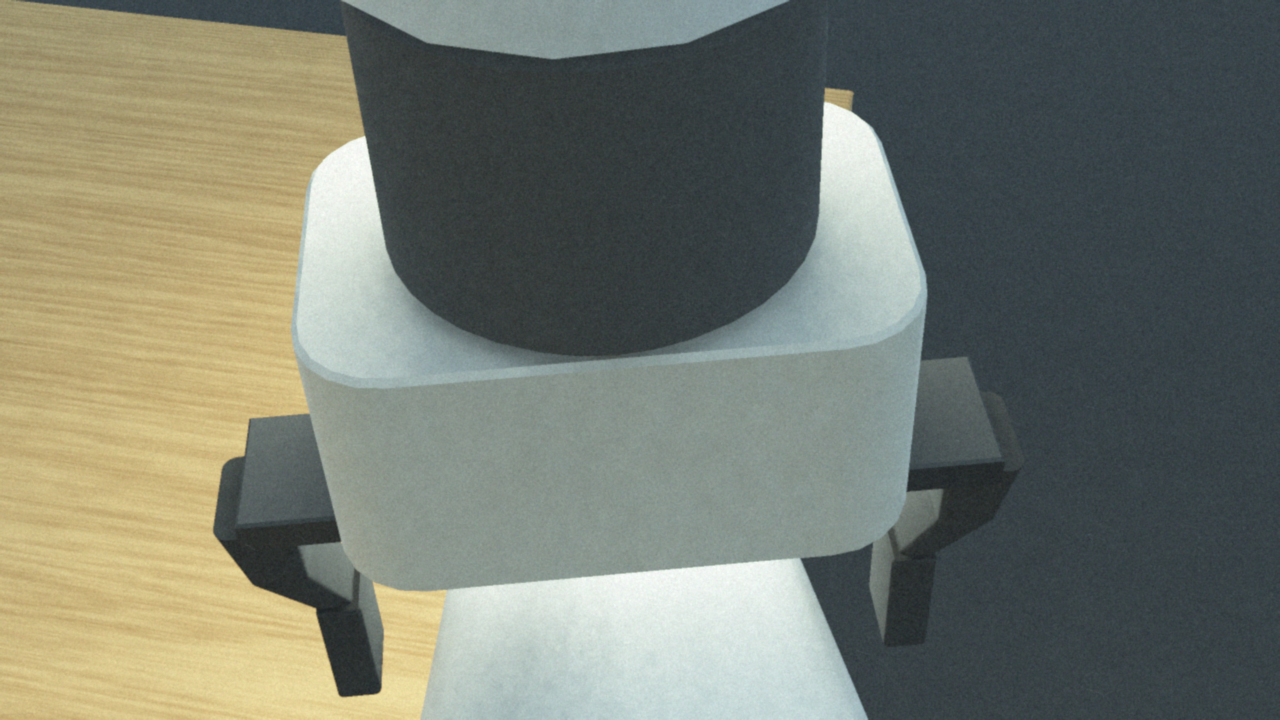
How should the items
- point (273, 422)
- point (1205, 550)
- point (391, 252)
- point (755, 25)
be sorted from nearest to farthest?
point (755, 25), point (391, 252), point (273, 422), point (1205, 550)

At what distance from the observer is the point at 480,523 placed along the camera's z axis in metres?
0.221

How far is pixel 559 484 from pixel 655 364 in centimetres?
2.4

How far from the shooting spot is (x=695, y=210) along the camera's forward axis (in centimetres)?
18.8

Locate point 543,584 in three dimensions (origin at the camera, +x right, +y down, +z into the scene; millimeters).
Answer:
(-16, 37, 269)

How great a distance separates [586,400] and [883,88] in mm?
2738

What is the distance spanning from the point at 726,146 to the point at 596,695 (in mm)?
98

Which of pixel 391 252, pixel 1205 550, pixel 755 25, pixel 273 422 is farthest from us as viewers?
pixel 1205 550

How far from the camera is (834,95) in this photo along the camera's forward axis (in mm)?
1163

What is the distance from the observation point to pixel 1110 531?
1991 mm

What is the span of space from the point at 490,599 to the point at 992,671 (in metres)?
1.626

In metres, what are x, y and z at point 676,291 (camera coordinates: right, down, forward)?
(0.004, -0.008, 0.195)

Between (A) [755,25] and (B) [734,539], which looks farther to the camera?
(B) [734,539]

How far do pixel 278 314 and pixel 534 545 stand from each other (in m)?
0.757

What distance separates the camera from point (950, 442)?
9.79 inches

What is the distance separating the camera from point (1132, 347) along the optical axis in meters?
2.282

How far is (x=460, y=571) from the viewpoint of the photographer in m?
0.228

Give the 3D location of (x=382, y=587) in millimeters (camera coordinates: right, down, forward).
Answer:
(-124, 110, 782)

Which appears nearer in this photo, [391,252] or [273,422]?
[391,252]

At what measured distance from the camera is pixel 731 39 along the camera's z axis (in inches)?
6.92

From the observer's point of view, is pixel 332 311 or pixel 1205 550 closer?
pixel 332 311

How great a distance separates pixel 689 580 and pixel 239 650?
1.740ft

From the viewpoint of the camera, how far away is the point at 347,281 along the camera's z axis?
21.7cm
